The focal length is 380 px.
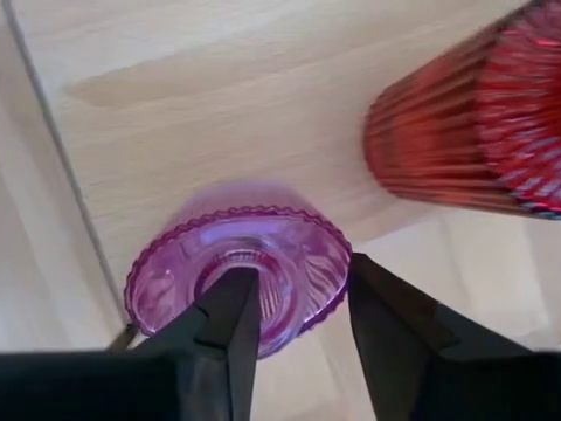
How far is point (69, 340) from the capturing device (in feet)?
0.703

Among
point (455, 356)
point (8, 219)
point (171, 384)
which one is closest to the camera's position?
point (171, 384)

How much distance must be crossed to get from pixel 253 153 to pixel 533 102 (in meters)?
0.108

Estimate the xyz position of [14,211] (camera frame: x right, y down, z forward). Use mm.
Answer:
(-149, 0, 205)

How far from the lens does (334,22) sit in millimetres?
167

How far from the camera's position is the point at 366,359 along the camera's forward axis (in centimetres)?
9.4

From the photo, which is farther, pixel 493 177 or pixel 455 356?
pixel 493 177

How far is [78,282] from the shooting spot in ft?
0.694

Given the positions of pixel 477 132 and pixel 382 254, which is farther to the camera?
pixel 382 254

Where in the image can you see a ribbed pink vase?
[284, 271]

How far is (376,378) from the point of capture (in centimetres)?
8.7

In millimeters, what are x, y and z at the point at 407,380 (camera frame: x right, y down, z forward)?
(24, 32, 72)

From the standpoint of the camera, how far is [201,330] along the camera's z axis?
0.063 meters

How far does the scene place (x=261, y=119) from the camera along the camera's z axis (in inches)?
6.65

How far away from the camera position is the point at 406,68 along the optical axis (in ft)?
0.564

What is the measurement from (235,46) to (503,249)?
7.55 inches

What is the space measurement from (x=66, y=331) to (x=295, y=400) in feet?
0.464

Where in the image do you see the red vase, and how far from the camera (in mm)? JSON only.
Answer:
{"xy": [501, 117], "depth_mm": 91}

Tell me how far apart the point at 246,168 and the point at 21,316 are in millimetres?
161
